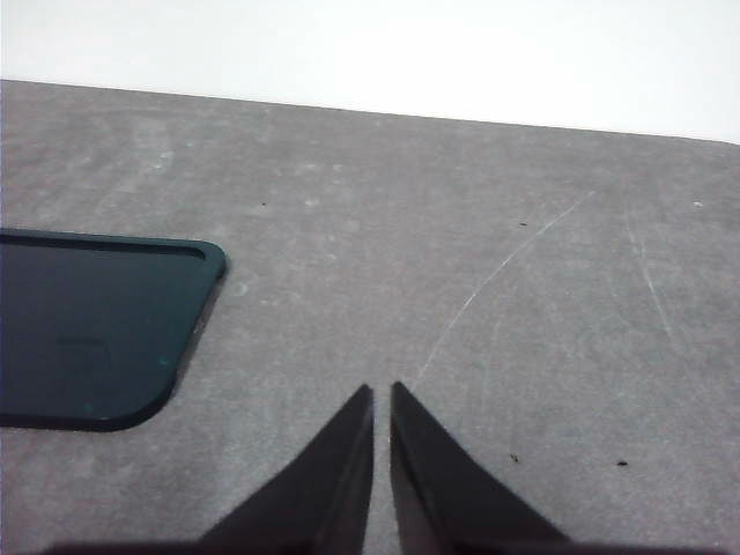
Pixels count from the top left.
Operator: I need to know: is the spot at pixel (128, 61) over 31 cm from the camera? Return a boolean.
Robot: true
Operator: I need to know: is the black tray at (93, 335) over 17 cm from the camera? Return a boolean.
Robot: true
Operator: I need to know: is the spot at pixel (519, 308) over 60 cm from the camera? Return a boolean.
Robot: false
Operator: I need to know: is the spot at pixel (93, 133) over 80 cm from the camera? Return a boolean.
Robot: false
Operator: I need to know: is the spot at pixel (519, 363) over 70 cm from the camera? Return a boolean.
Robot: false
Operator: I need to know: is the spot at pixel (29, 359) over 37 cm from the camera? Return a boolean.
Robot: false
